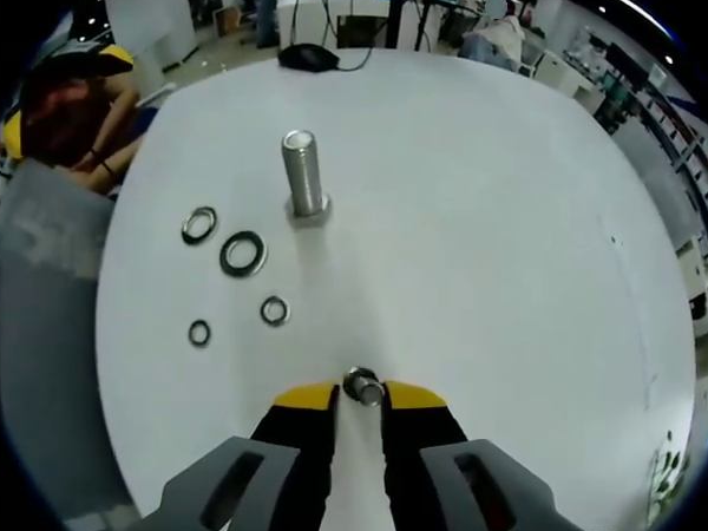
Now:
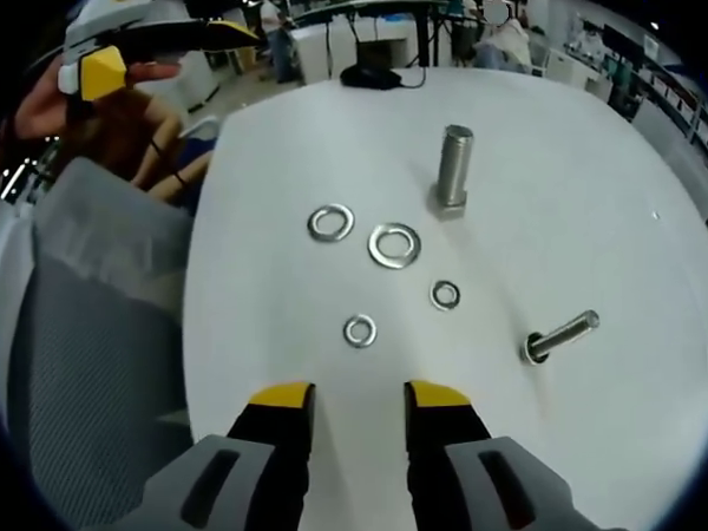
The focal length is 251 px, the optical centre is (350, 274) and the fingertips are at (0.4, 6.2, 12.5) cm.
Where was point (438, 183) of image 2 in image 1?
[292, 191]
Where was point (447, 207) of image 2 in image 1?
[301, 216]
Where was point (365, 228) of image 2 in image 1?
[224, 233]
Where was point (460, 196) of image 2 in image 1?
[315, 206]
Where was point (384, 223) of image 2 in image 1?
[241, 229]
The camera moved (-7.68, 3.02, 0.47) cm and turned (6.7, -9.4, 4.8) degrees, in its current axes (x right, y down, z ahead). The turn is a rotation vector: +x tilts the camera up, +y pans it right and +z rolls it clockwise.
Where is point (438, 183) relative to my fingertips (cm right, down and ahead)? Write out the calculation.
In image 1: (292, 191)
Lens distortion: too large to triangulate
Depth ≈ 16.1 cm
Right of the camera ≈ 6.2 cm
Down from the camera ≈ -6.4 cm
From the fingertips = (right, down, depth) - fingertips = (6.2, -6.4, 16.1) - (0.4, 6.2, 12.5) = (5.8, -12.6, 3.6) cm
Would the fingertips close on that exact spot? no
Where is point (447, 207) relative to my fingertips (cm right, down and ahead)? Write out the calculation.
In image 1: (301, 216)
Lens distortion: too large to triangulate
Depth ≈ 16.8 cm
Right of the camera ≈ 7.1 cm
Down from the camera ≈ -4.9 cm
From the fingertips = (right, down, depth) - fingertips = (7.1, -4.9, 16.8) - (0.4, 6.2, 12.5) = (6.7, -11.1, 4.3) cm
Would the fingertips close on that exact spot? no
